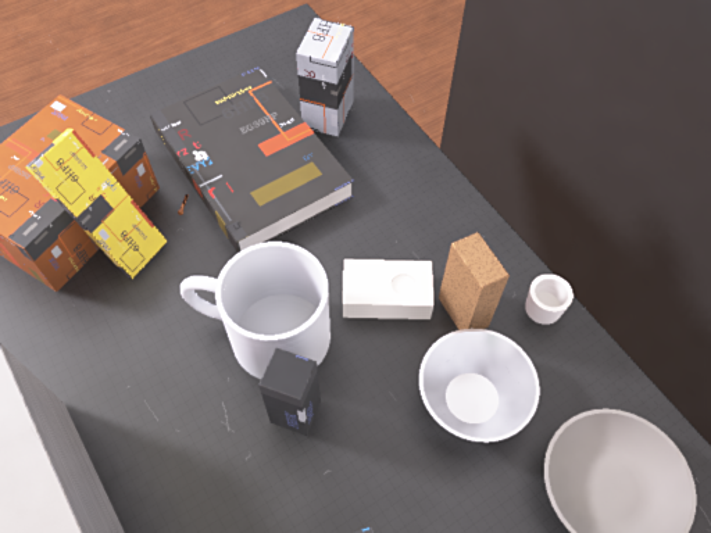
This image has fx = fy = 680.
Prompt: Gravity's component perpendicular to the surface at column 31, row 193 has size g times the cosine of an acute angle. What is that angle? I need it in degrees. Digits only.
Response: 0

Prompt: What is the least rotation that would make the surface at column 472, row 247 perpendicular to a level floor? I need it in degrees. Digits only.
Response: 90

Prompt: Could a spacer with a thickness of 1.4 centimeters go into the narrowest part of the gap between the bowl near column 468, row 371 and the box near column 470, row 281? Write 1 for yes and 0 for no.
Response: 0

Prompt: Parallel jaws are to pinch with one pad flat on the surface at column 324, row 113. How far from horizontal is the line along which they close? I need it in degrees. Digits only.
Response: 0

